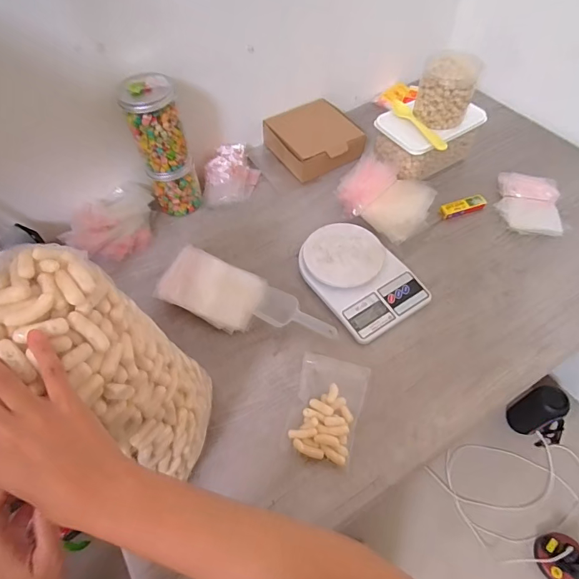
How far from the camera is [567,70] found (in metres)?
0.982

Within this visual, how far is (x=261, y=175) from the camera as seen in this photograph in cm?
88.5

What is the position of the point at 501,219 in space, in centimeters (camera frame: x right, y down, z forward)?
(40.3, -13.2, 78.7)

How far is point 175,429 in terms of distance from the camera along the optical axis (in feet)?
1.369

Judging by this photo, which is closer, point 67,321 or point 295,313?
point 67,321

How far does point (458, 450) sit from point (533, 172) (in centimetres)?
92.9

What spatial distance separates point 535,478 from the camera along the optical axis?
1.286m

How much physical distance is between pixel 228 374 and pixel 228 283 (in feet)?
0.511

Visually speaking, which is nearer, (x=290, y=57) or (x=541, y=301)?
(x=541, y=301)

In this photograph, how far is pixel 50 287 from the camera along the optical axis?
31.3cm

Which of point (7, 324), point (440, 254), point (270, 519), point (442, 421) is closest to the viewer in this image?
point (270, 519)

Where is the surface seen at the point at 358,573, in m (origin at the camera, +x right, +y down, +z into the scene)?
(0.043, 0.178, 0.244)

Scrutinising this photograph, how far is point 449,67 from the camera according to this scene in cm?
74.9

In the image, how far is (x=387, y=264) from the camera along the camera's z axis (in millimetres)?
697

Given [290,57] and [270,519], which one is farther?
[290,57]

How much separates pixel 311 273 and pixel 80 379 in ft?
1.484

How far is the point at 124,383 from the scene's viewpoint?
1.110 feet

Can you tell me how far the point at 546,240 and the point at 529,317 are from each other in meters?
0.187

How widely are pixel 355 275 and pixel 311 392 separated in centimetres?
21.9

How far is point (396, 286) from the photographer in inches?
26.75

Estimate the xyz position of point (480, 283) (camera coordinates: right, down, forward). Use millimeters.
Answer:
(328, -10, 708)

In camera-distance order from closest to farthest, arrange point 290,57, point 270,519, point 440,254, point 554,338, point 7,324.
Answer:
1. point 270,519
2. point 7,324
3. point 554,338
4. point 440,254
5. point 290,57

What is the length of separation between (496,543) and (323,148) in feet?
4.043
